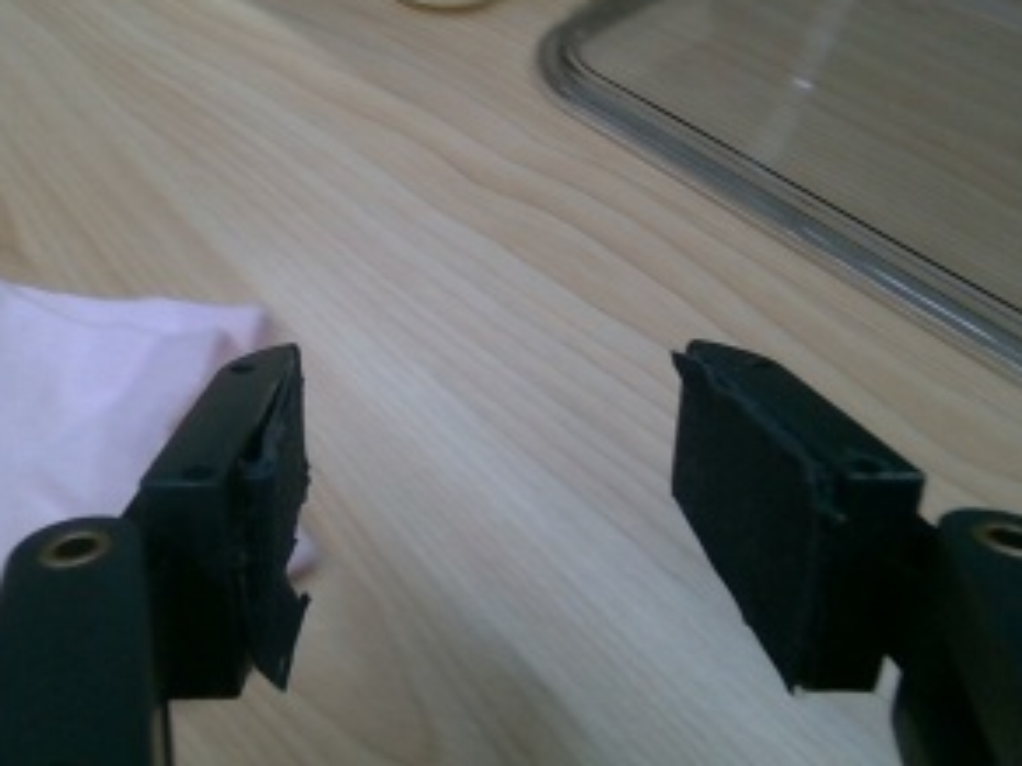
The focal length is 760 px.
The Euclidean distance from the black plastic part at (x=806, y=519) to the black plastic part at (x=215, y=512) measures 6.5 cm.
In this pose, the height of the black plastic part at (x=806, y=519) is 7.0 cm.
